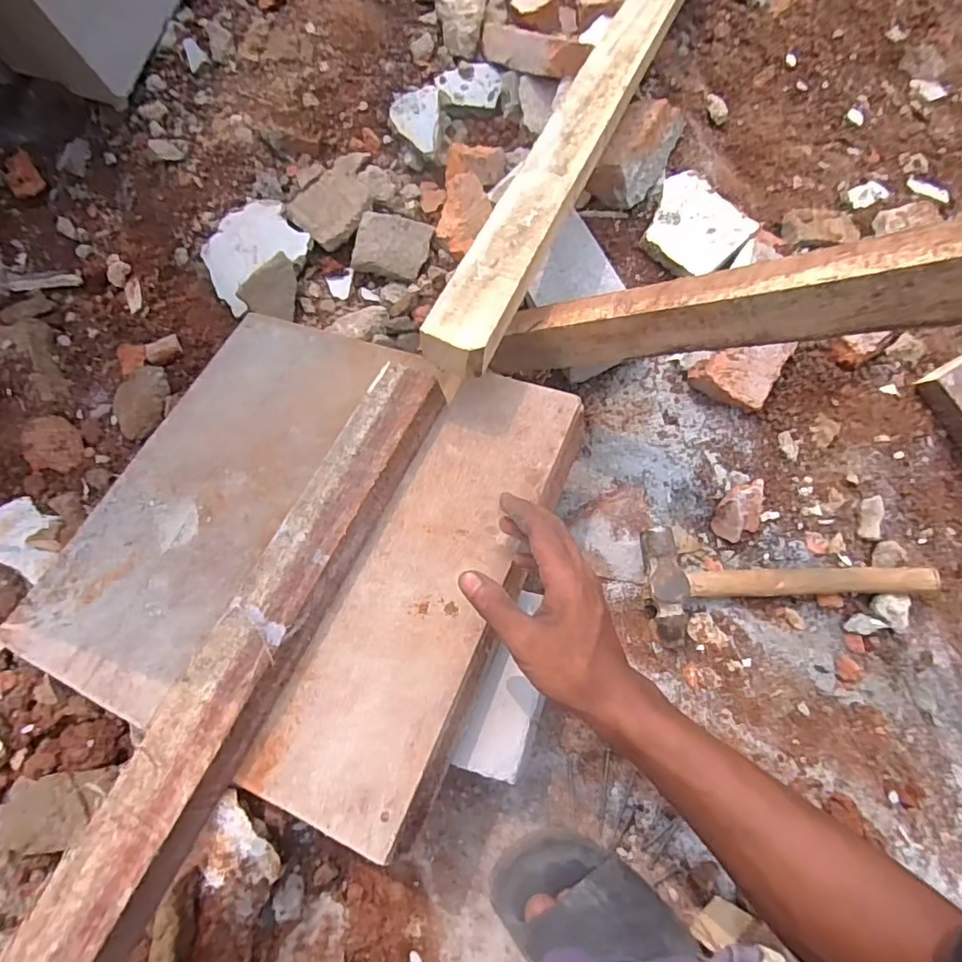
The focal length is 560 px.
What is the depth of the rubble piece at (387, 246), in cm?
73.6
